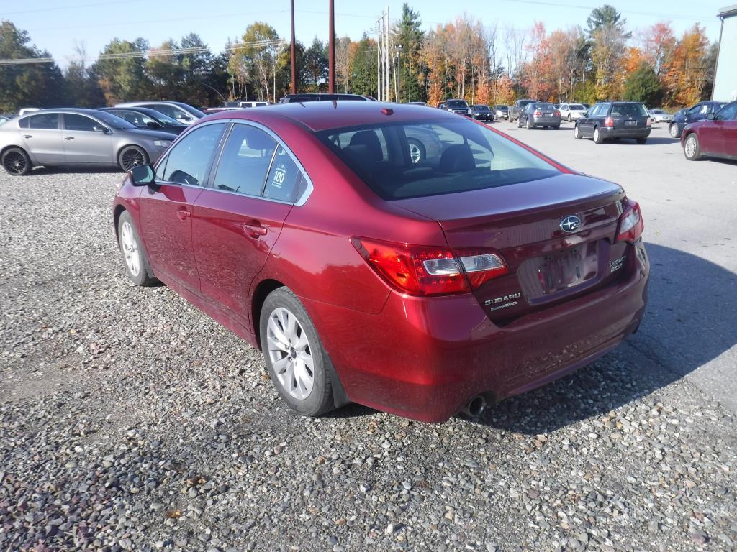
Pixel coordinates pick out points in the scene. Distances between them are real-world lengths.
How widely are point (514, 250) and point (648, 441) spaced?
1263 millimetres

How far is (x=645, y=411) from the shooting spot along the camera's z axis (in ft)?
11.0

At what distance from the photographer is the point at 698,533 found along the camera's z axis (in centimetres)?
243

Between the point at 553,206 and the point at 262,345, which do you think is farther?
the point at 262,345

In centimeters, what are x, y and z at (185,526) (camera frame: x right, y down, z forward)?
(-77, 105, 257)

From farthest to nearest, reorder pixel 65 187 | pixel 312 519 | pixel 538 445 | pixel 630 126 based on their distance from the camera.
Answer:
pixel 630 126, pixel 65 187, pixel 538 445, pixel 312 519

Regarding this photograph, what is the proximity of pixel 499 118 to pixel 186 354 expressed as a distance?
6298cm

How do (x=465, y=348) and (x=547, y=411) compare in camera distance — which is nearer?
(x=465, y=348)

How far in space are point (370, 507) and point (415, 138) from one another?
6.88ft

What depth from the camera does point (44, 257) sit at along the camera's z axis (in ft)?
23.3

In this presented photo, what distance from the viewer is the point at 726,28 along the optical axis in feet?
155

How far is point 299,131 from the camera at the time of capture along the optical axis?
11.3 feet

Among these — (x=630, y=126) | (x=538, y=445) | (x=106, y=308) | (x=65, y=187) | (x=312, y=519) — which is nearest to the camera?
(x=312, y=519)

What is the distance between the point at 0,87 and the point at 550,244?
7824 cm

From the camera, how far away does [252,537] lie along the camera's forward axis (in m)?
2.50

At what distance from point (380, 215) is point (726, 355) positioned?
2.69 meters

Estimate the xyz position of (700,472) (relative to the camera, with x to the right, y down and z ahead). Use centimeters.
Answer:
(152, 90, 282)

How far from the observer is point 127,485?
112 inches

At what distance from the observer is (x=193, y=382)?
3.88 meters

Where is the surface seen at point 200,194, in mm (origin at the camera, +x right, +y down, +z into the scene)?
(-1117, -543, 4082)

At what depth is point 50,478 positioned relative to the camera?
291 cm

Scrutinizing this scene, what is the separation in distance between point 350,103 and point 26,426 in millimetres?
2756

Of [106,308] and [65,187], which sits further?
[65,187]
